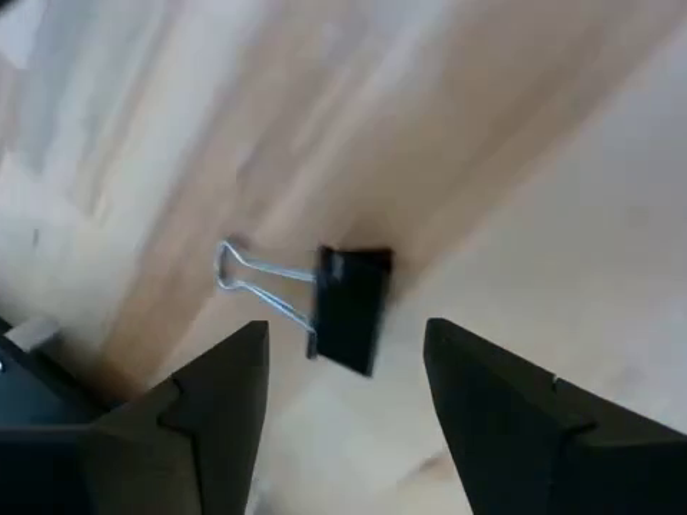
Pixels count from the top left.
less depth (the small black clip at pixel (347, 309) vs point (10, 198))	The small black clip at pixel (347, 309)
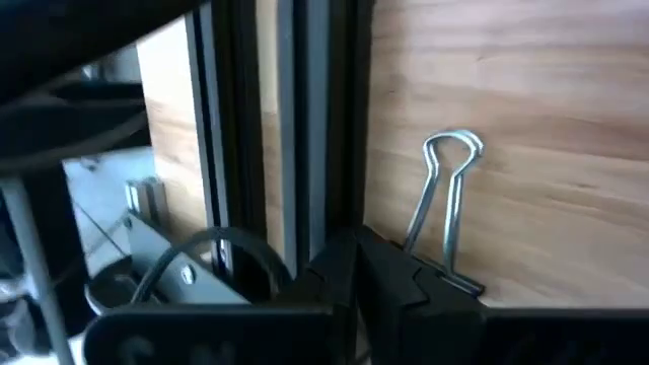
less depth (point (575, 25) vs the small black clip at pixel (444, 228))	Point (575, 25)
